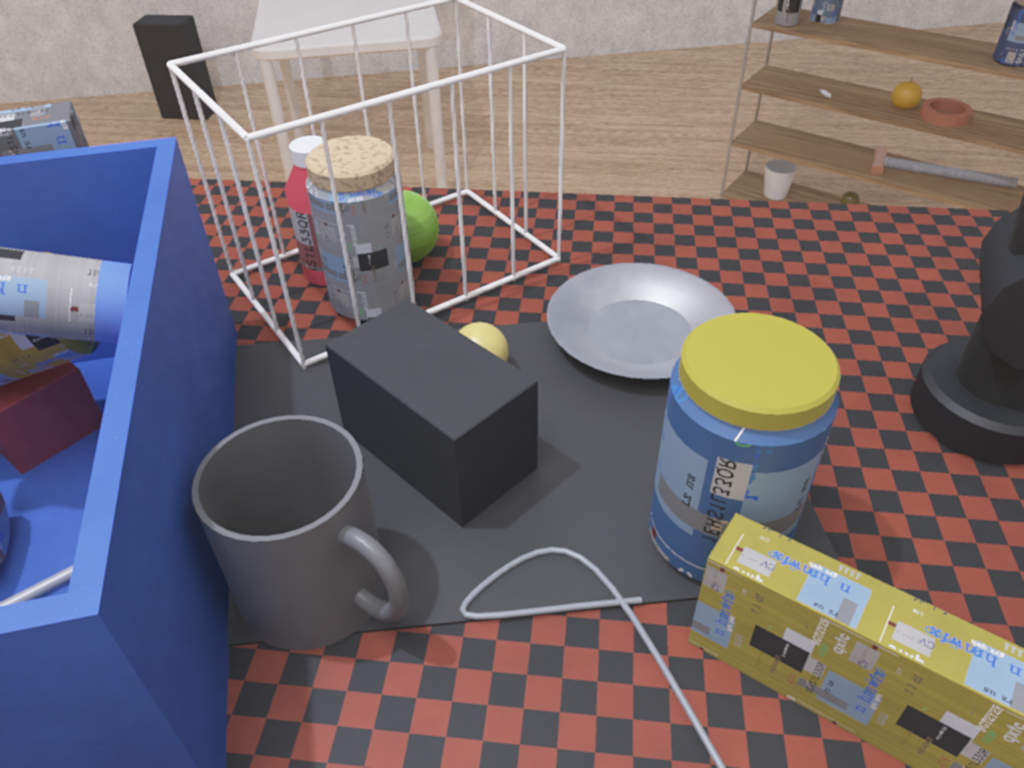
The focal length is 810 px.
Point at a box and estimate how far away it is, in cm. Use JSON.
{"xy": [436, 408], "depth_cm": 47.6}
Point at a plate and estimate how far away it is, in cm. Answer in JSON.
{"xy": [632, 316], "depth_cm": 66.3}
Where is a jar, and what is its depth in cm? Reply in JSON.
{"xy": [360, 223], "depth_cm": 60.3}
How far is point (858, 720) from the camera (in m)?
0.402
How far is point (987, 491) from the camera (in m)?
0.528
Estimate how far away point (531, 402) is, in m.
0.499
